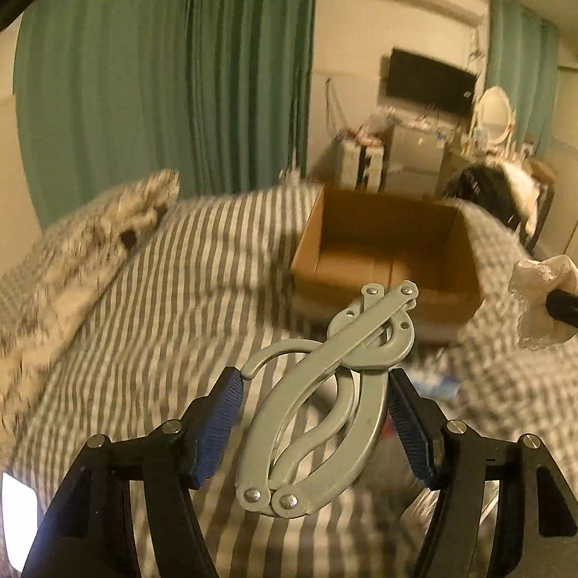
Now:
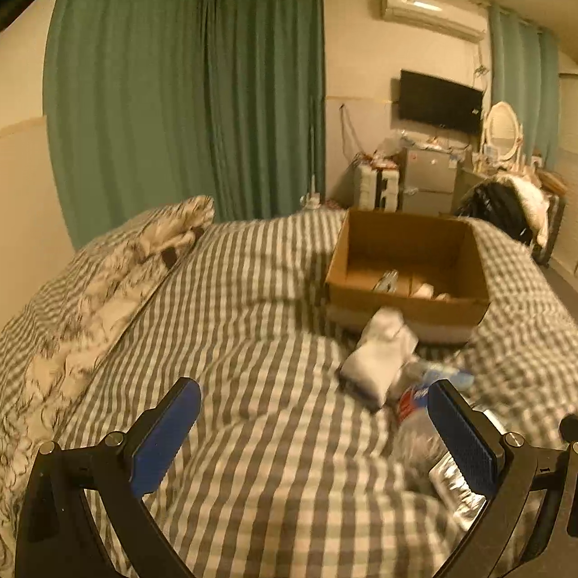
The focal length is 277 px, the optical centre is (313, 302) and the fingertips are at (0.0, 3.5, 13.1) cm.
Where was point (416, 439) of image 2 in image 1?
[388, 466]
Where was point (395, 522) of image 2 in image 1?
[360, 570]
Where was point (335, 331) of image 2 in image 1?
[303, 327]
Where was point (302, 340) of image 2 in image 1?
[263, 335]
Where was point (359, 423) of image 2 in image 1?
[323, 444]
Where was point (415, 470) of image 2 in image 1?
[385, 502]
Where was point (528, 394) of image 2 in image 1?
[519, 411]
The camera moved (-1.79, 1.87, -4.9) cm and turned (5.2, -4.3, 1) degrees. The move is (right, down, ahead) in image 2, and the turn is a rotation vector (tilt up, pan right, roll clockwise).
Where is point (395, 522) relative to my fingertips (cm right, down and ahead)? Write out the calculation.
Same point in image 1: (360, 570)
Lens distortion: too large to triangulate
Estimated depth ~ 13.9 cm
Right of the camera ~ 5.6 cm
Down from the camera ~ 15.1 cm
From the fingertips = (right, down, depth) - fingertips = (5.6, 15.1, 13.9) - (0.0, 3.5, 13.1) = (5.6, 11.6, 0.8) cm
If I closed now, would that point be between the fingertips? no
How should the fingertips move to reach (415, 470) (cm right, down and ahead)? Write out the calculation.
Same point in image 1: (385, 502)
Lens distortion: too large to triangulate
Estimated depth ~ 19.8 cm
Right of the camera ~ 8.9 cm
Down from the camera ~ 14.8 cm
From the fingertips = (right, down, depth) - fingertips = (8.9, 14.8, 19.8) - (0.0, 3.5, 13.1) = (8.9, 11.3, 6.7) cm
If I closed now, would that point be between the fingertips? no
